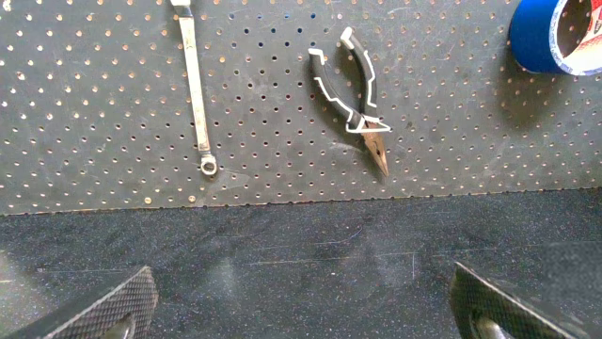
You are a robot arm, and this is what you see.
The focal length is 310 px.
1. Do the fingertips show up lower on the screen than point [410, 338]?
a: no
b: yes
a
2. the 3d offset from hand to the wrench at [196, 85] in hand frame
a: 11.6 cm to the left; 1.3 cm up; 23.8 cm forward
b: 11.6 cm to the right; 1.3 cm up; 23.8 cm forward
a
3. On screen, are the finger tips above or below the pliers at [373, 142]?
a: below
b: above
a
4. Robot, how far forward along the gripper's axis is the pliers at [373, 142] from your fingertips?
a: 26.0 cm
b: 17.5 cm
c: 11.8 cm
a
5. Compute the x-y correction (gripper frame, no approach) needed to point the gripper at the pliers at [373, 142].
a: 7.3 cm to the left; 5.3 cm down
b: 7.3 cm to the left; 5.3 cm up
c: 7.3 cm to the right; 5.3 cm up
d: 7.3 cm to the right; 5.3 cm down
d
